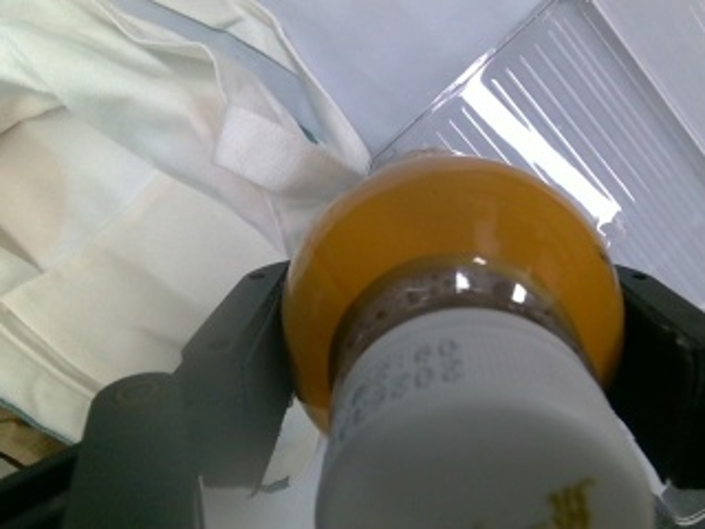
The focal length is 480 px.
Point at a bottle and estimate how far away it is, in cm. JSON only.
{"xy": [452, 303], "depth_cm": 6.6}
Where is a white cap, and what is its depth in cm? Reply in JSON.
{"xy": [481, 444], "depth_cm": 5.1}
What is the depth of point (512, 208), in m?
0.08
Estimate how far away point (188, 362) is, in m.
0.07
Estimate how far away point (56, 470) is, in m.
0.06
